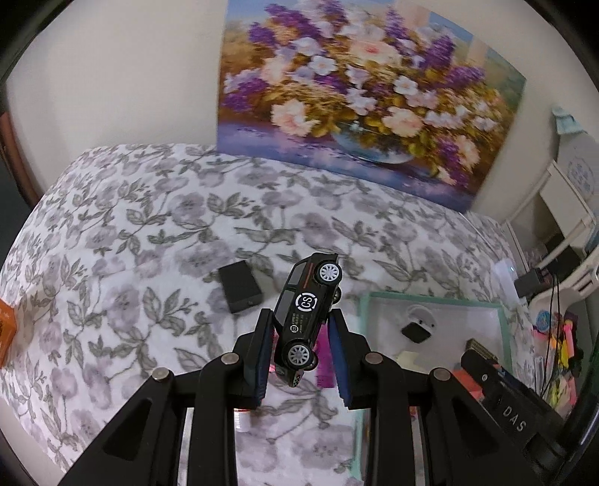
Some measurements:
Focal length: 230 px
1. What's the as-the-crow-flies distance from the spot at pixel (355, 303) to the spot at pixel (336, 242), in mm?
94 millimeters.
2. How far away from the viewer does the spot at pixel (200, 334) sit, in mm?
240 millimeters.
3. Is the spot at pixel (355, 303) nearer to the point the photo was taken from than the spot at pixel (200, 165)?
Yes.
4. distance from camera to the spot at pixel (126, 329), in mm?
220 millimeters.
